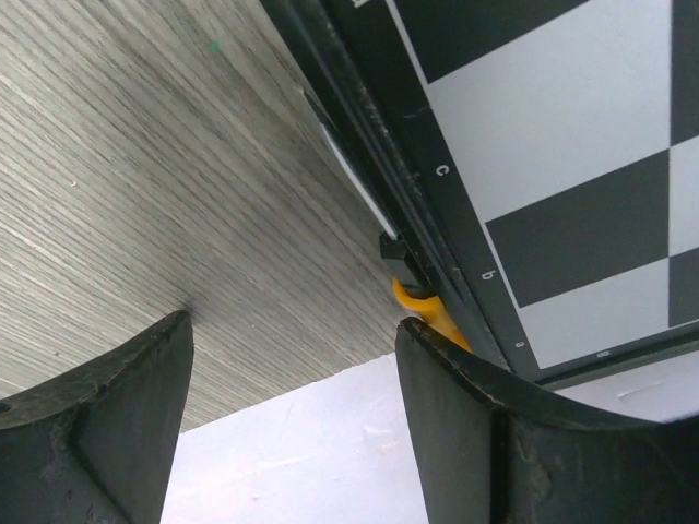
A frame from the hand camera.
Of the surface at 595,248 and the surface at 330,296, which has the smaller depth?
The surface at 595,248 is closer.

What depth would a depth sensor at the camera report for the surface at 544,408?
I'd estimate 7.7 centimeters.

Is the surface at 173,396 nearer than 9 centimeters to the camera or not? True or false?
false

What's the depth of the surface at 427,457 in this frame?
Roughly 11.5 centimeters from the viewpoint.

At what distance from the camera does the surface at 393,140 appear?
It's about 8.4 centimeters away.

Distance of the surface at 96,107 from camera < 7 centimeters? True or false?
false

